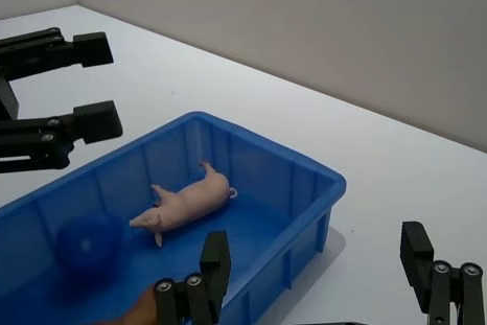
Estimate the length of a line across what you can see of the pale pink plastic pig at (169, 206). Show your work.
Physical size ≈ 8.7 cm
Edges: (139, 227), (221, 173)
Apparent size = √((221 − 139)² + (227 − 173)²) = 98 px
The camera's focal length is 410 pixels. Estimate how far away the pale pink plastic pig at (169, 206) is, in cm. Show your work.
Depth = focal length × physical size ÷ apparent size = 410 × 8.7 ÷ 98 = 36.4 cm
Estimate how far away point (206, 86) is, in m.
0.61
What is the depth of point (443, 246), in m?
0.38
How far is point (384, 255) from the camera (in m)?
0.36
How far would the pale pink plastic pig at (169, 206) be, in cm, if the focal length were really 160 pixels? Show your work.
Depth = focal length × physical size ÷ apparent size = 160 × 8.7 ÷ 98 = 14.2 cm
